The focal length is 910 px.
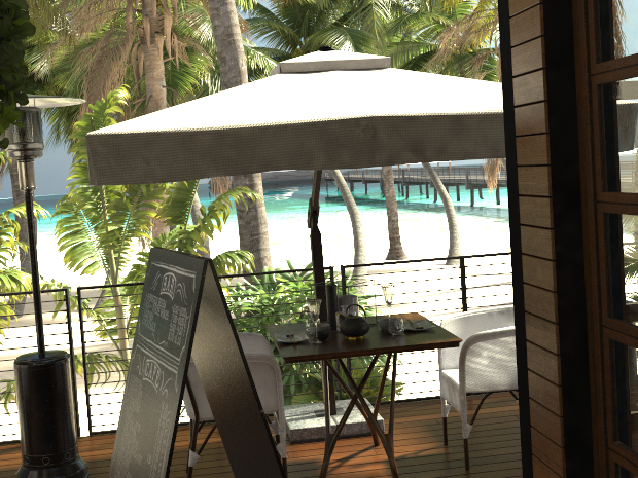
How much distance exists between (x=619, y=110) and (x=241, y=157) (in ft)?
4.99

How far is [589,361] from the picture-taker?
3403mm

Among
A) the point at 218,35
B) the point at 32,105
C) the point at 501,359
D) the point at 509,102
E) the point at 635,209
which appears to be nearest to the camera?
the point at 635,209

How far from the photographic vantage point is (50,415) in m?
5.06

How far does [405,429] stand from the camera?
5739 mm

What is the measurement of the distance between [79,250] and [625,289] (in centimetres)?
1000

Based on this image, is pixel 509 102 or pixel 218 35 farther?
pixel 218 35

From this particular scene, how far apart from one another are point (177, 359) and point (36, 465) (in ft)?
7.70

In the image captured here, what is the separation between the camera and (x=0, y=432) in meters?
13.6

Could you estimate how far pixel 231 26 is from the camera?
11920 mm

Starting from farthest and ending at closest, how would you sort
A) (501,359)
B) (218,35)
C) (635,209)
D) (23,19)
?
(218,35) → (501,359) → (635,209) → (23,19)

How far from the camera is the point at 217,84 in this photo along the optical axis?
26813mm

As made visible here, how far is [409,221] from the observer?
60.6 m

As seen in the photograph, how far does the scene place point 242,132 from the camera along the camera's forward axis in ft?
12.4

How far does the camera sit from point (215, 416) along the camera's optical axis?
12.7 ft

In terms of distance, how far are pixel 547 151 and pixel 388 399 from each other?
693 cm

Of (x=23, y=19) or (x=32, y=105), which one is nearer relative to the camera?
(x=23, y=19)

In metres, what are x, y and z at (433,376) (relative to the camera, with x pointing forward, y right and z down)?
(15.49, 1.94, 2.33)

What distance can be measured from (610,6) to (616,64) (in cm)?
20

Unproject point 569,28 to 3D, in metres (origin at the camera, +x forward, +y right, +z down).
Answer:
(3.30, 0.91, -0.77)

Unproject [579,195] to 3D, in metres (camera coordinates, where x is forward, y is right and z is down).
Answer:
(3.35, 0.96, -0.16)

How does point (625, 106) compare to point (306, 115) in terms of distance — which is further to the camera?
point (306, 115)

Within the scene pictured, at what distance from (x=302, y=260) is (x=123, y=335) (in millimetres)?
28020
